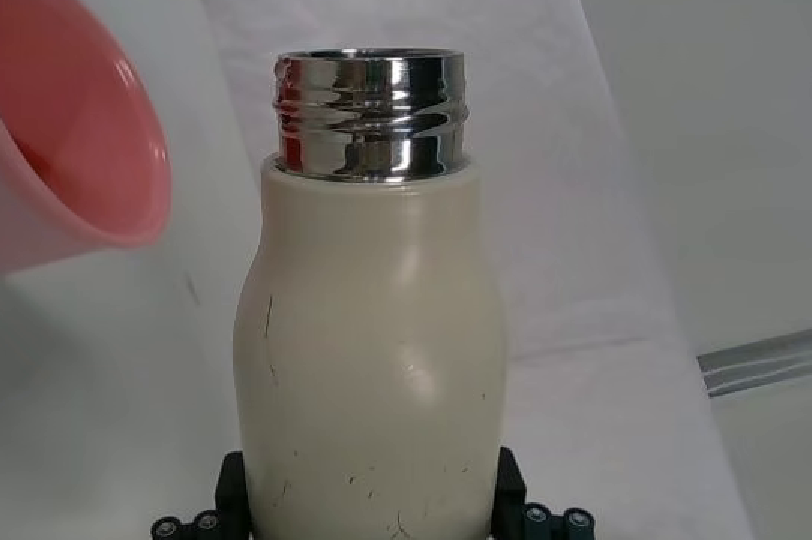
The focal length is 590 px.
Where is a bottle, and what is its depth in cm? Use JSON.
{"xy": [368, 329], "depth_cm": 12.3}
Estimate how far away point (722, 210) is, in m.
0.697
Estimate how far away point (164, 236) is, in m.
0.328
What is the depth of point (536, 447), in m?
0.522
